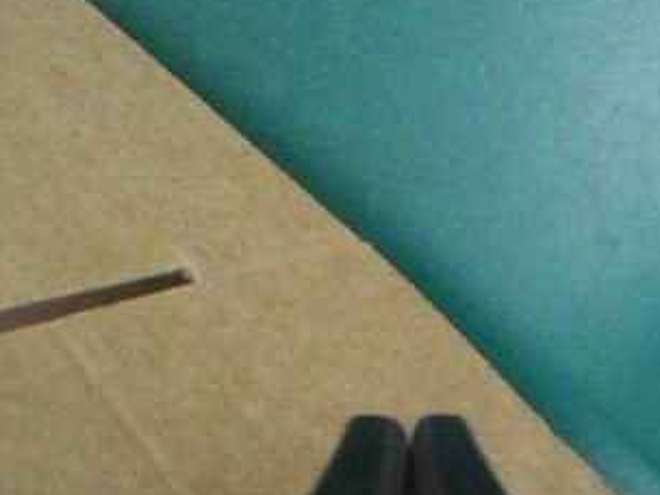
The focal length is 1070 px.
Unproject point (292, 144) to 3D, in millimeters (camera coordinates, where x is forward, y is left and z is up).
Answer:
(259, 9, 25)

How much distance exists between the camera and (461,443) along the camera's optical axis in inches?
4.33

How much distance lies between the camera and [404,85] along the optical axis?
0.246m

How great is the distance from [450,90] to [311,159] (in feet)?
0.125

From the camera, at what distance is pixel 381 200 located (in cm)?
25.0

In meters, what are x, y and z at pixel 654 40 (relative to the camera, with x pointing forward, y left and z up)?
(0.223, -0.069, 0.044)

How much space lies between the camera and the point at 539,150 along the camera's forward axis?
0.234m

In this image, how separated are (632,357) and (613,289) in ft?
0.049

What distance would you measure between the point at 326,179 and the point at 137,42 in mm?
63

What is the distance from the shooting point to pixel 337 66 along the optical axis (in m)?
0.253

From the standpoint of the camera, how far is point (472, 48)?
239mm

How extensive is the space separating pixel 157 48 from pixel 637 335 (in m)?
0.137

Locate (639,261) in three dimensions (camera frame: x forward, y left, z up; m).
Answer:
(0.227, -0.066, -0.003)

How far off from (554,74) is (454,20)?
0.026 m

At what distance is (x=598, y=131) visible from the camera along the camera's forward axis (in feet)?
0.752

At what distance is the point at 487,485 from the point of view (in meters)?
0.101

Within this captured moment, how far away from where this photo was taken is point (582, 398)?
23.3cm

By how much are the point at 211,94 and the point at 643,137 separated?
0.348ft
